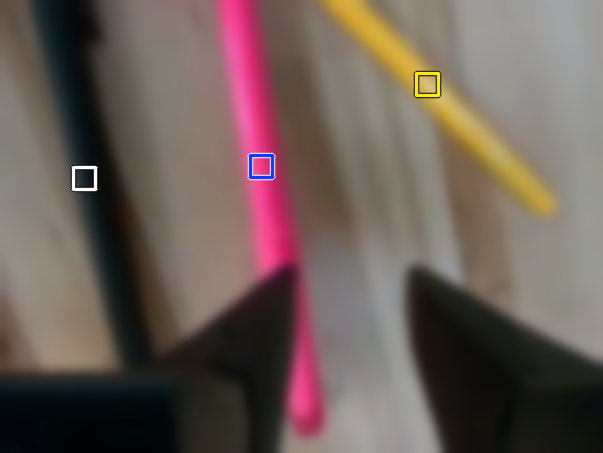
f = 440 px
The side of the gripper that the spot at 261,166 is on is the left.
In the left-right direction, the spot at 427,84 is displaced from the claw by 0.8 inches to the right.
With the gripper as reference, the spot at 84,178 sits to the left.
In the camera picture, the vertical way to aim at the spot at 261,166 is up.
